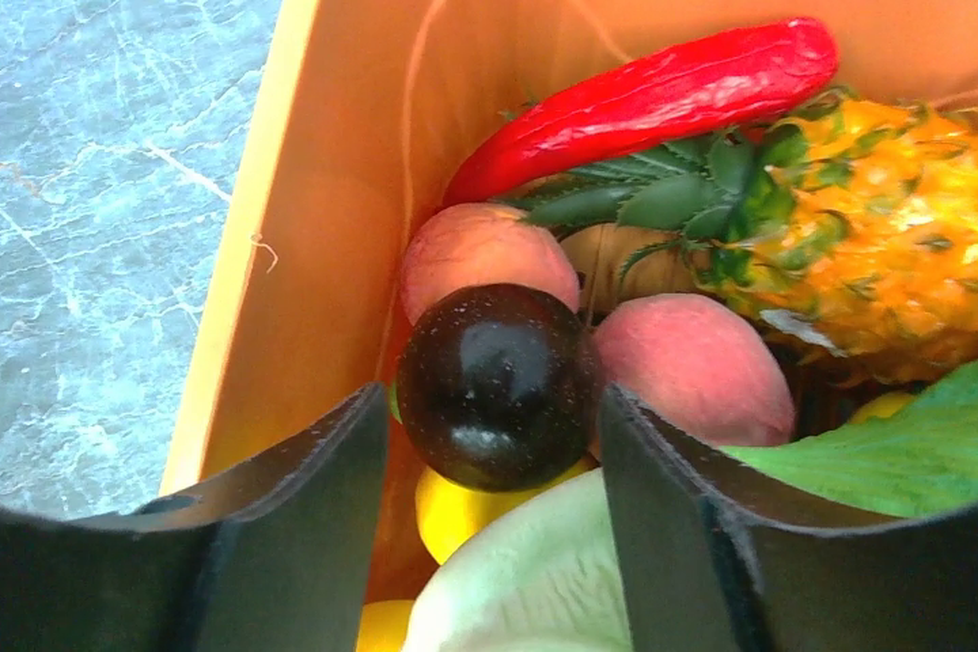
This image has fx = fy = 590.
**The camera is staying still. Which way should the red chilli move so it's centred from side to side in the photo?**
Left

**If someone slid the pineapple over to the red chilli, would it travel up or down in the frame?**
Up

